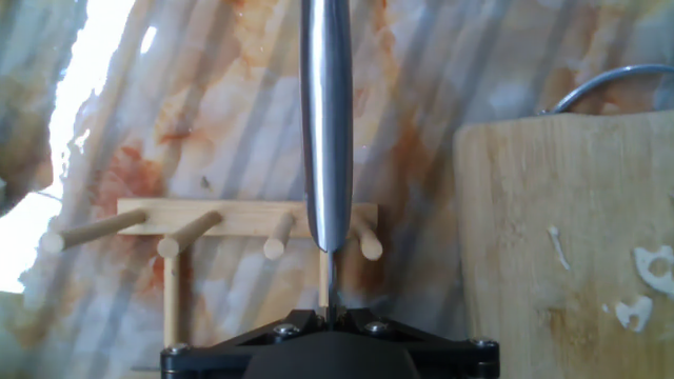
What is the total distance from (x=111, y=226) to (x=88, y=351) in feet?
0.321

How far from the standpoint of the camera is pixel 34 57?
287 mm

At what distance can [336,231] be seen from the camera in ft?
0.528

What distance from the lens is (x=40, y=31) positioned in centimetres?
28.7

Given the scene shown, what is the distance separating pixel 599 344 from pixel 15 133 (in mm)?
382

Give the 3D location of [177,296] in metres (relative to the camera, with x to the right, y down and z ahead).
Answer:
(-0.102, 0.070, 0.301)

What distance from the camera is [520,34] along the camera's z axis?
300 mm

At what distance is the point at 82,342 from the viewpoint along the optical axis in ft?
0.988

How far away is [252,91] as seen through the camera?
0.295m

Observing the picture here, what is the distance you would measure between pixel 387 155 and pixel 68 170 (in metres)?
0.196

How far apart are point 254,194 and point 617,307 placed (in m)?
0.236

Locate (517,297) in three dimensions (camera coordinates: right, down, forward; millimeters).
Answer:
(109, 69, 293)

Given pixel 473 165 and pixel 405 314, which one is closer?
pixel 473 165

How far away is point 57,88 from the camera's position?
289 mm

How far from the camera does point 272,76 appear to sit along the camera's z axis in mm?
295

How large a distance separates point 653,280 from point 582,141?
0.097 metres

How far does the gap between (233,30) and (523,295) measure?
241 mm

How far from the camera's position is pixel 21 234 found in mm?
295

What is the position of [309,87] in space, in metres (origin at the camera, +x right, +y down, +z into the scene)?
(-0.010, -0.030, 0.148)
